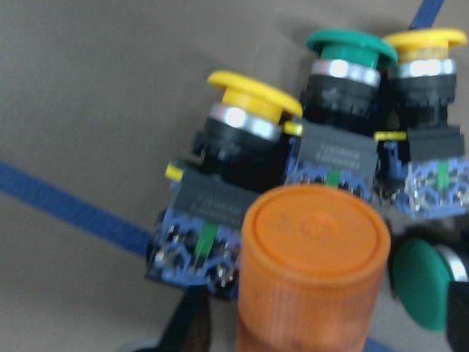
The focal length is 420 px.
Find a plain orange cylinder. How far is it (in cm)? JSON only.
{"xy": [317, 243], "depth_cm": 12.4}
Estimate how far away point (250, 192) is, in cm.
15.5
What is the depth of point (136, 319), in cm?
16.8
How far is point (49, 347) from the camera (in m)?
0.159
